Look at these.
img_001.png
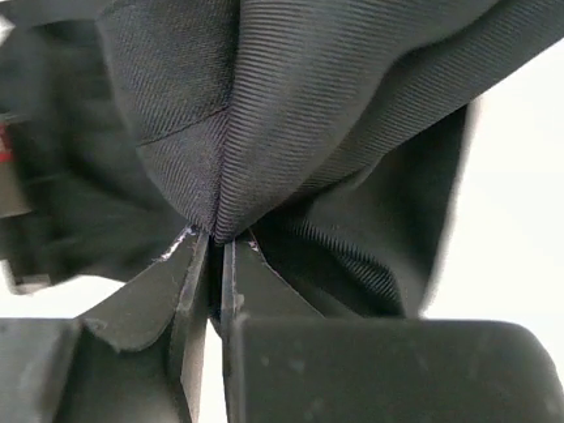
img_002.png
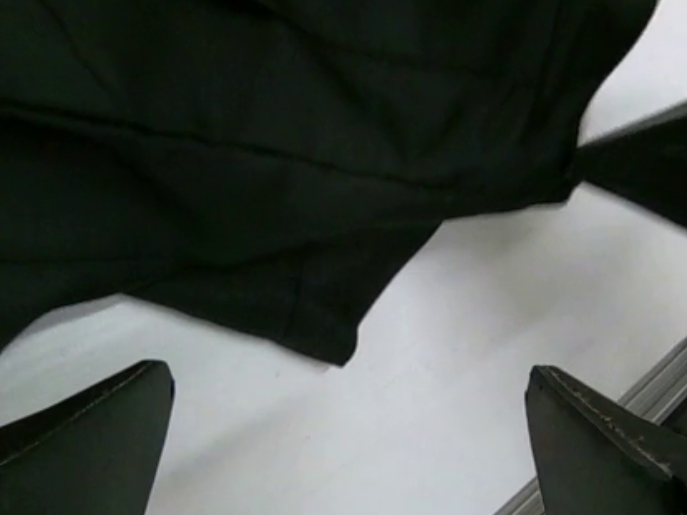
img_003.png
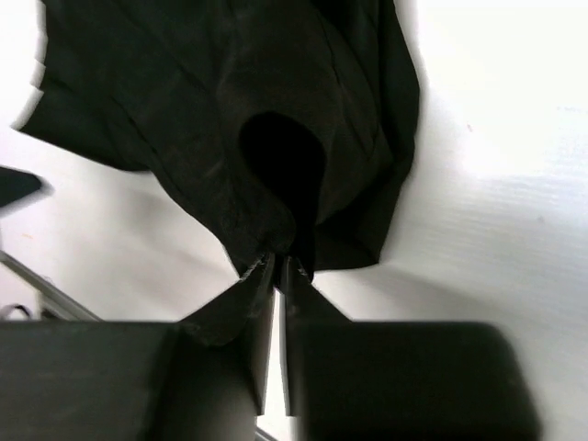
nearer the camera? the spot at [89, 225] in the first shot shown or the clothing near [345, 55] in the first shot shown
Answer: clothing near [345, 55] in the first shot shown
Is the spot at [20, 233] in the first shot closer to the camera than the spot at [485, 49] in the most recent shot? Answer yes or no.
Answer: No.
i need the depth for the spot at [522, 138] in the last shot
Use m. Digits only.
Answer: 0.174
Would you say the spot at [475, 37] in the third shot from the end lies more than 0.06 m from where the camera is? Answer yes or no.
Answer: Yes.
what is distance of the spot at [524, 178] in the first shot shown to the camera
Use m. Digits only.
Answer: 0.255
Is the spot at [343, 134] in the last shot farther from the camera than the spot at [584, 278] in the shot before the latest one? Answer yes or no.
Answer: No.
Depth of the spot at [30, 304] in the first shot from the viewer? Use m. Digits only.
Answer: 0.417
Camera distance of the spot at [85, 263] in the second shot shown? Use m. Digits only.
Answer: 0.231
